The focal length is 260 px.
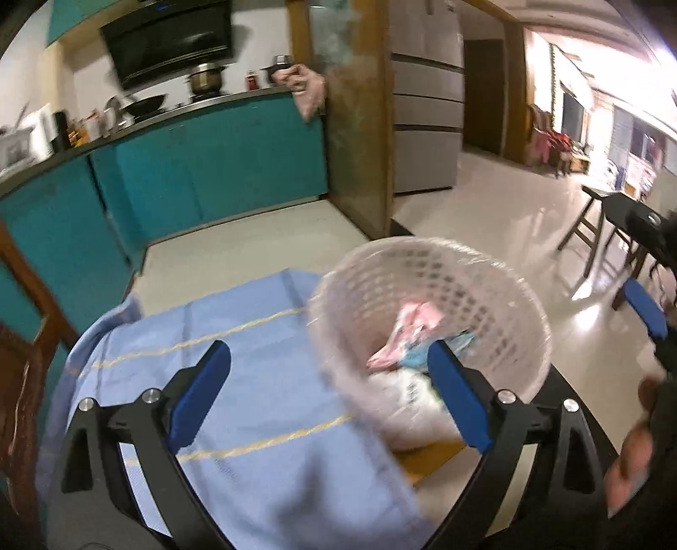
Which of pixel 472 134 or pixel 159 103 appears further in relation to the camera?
pixel 472 134

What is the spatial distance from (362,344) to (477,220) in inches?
58.28

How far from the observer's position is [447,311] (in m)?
0.390

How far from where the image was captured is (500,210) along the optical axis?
1.572 m

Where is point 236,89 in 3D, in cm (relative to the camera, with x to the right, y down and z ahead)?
(-65.6, -132.6, 146.0)

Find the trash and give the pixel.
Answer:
(406, 338)

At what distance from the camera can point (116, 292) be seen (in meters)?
0.930

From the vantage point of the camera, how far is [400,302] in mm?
409

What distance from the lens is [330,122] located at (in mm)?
1340

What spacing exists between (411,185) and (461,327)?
5.100 ft

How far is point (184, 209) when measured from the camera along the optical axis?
1.409m

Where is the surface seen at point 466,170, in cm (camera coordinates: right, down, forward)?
(146.7, -107.0, 230.4)

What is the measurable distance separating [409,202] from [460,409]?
69.22 inches

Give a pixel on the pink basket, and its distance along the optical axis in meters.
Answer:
(487, 270), 0.322 meters

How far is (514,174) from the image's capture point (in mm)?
2316

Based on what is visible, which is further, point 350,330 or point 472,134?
point 472,134

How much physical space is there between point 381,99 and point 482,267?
2.652ft

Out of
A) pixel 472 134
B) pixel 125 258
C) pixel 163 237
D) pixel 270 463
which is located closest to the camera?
pixel 270 463

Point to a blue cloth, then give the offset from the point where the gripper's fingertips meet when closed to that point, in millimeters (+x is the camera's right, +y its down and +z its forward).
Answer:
(254, 380), offset (-78, 81, 124)

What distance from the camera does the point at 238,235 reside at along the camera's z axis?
4.736 ft
